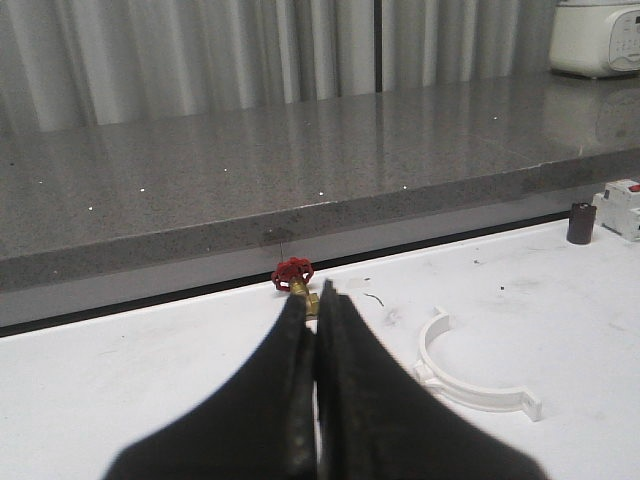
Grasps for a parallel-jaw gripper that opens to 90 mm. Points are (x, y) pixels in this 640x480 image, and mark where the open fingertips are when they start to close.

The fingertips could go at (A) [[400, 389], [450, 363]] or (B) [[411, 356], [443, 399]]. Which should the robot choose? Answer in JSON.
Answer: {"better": "A", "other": "slips"}

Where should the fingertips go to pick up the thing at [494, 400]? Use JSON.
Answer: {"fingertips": [[404, 394], [467, 375]]}

